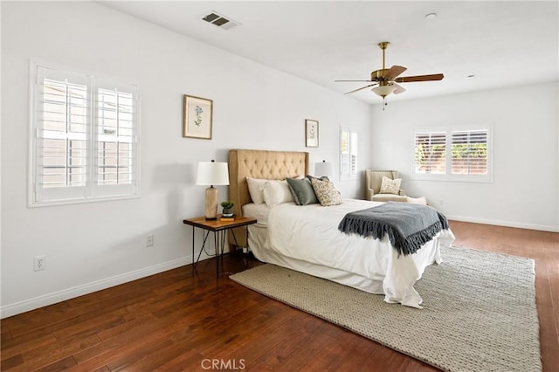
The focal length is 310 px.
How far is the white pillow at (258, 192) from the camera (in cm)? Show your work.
Edges: (257, 178), (257, 204)
True span ≈ 34.1 cm
Apparent span = 204 - 178 = 26 px
Distance = focal length × true span / apparent span = 310 × 34.1 / 26 = 406.6 cm
